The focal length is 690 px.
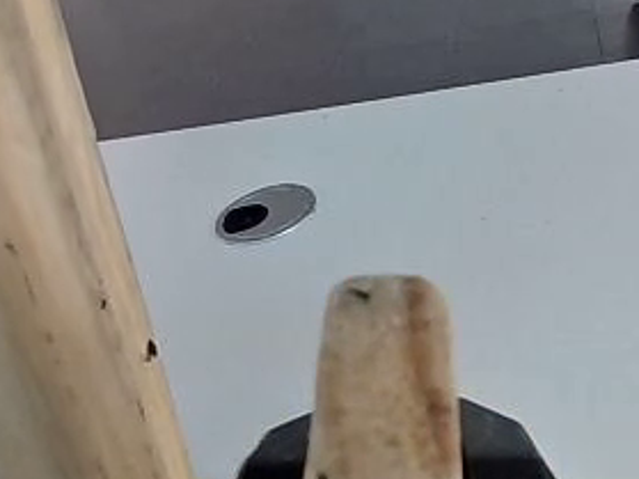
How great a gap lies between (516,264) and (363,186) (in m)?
0.11

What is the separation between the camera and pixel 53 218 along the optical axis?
0.10 meters

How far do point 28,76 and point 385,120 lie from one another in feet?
1.12

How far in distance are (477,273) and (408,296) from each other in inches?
8.82

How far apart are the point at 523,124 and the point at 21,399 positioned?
1.056ft

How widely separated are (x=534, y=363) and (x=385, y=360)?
7.54 inches

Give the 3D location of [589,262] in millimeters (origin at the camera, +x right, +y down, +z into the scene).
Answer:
(110, 9, 280)

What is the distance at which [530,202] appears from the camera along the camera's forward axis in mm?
323

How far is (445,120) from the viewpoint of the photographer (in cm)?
40.8

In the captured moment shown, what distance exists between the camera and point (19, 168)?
0.10m

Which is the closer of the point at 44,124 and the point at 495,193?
the point at 44,124

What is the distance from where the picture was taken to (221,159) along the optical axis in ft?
1.48

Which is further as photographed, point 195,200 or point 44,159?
point 195,200

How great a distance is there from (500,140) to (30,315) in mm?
308

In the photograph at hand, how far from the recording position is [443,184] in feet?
1.17

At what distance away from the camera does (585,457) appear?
205mm

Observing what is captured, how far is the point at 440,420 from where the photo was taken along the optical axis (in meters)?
0.06

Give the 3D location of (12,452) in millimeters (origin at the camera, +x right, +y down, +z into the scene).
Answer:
(-51, 35, 114)

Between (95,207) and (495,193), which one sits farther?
(495,193)

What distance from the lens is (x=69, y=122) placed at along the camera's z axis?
104 millimetres

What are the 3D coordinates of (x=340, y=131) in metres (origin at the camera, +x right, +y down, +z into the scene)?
(0.013, -0.062, 0.433)
